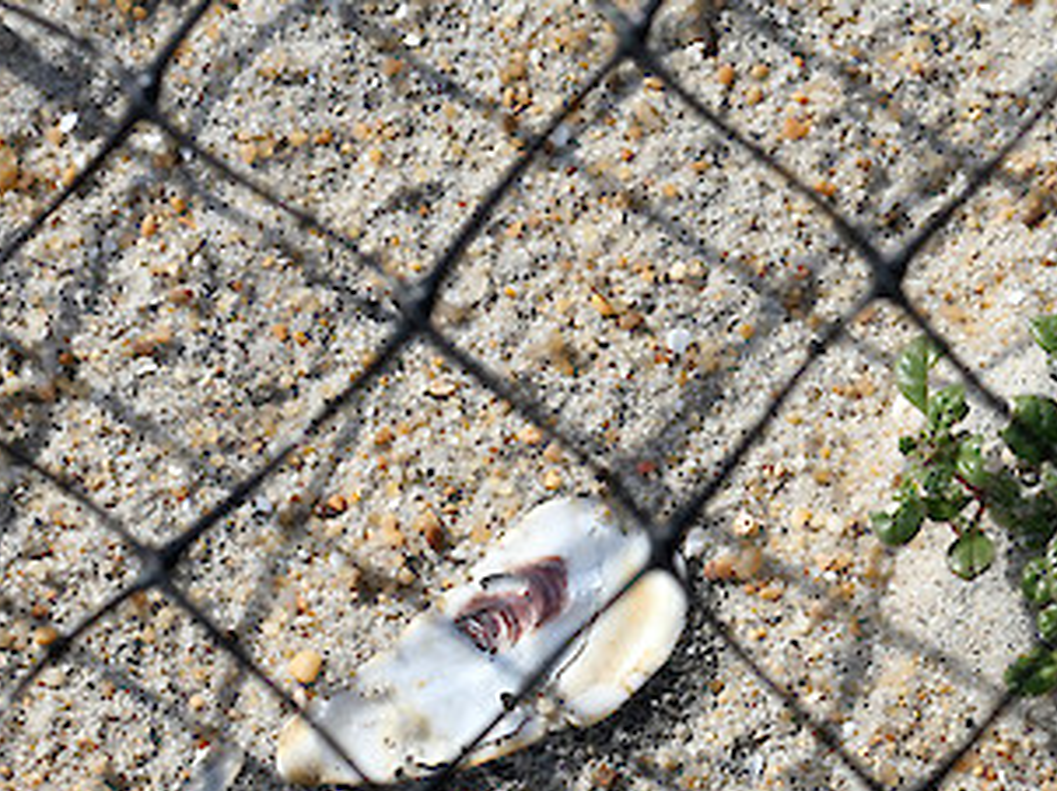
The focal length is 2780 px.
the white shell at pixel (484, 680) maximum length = 0.072 metres
